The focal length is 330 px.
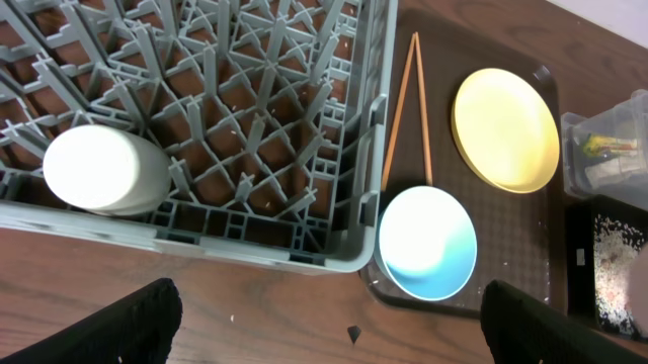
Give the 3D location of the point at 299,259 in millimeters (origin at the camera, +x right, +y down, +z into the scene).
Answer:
(-22, 61, 260)

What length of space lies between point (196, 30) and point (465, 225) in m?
0.369

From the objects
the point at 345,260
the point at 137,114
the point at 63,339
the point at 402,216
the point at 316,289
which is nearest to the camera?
the point at 63,339

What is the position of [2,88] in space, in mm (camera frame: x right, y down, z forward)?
(-278, -81, 280)

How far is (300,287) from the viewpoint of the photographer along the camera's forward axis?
34.3 cm

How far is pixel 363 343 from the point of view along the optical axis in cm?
35.2

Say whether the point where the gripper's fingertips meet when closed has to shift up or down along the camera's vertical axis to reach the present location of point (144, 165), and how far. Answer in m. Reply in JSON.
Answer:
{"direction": "up", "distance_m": 0.046}

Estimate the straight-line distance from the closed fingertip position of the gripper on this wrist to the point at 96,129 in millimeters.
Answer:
213

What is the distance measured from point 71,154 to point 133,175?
39 mm

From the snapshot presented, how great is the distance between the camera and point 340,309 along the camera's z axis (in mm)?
351

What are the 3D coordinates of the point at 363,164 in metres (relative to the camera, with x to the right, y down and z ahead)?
(0.035, -0.017, 0.309)

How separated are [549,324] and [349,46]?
406mm

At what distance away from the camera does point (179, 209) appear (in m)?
0.314

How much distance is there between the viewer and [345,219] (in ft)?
1.062

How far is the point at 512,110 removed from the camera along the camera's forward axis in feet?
1.597

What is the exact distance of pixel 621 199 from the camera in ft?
1.600

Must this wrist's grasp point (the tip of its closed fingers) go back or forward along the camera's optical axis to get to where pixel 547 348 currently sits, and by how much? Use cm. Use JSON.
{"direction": "back", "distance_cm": 2.7}

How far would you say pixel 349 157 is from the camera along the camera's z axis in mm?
357

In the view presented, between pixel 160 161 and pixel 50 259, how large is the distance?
0.431ft

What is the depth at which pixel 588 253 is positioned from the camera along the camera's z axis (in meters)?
0.438

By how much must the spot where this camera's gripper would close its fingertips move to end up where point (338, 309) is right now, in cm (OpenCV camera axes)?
(1.4, 10.2, 25.5)

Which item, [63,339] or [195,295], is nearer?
[63,339]

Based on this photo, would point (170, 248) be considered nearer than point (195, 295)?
Yes

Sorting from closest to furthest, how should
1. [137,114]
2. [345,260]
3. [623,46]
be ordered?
[345,260]
[137,114]
[623,46]

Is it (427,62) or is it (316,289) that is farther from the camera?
(427,62)

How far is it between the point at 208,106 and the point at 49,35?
0.163 meters

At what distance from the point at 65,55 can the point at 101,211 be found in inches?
7.57
